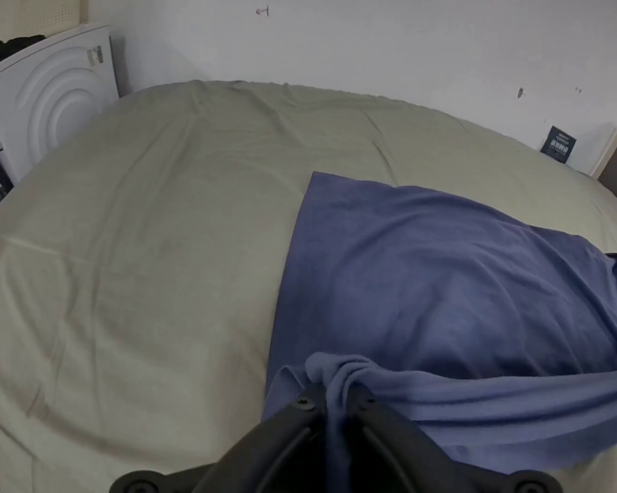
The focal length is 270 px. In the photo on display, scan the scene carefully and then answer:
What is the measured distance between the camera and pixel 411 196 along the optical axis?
334mm

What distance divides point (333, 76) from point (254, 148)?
633 millimetres

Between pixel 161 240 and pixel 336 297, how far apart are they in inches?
7.85

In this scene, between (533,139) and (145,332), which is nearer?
(145,332)

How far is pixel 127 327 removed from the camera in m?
0.20

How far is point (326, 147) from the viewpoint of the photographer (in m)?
0.43

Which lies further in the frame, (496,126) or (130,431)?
(496,126)

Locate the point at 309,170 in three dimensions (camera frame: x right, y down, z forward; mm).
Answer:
(1, -109, 372)

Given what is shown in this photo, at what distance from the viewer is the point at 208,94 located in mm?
658

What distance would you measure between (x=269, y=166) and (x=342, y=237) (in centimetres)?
17.0

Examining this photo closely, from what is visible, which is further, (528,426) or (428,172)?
(428,172)

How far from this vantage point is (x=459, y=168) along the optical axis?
1.459 feet

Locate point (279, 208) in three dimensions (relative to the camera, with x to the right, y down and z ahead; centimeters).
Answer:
(-3.5, -4.5, 31.1)

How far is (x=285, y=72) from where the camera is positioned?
837 mm

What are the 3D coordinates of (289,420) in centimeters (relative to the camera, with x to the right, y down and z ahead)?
(-0.7, 5.5, 7.2)

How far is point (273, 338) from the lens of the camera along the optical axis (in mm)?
201

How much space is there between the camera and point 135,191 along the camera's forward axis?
1.075 ft

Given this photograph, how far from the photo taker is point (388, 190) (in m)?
0.34

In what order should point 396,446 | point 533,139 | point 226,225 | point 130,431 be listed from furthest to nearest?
point 533,139 → point 226,225 → point 130,431 → point 396,446

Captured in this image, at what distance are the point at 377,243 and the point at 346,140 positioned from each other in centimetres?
26.6

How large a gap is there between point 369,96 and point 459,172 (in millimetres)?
469

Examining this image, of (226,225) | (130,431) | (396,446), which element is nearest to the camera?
(396,446)

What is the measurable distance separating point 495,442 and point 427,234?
0.745ft
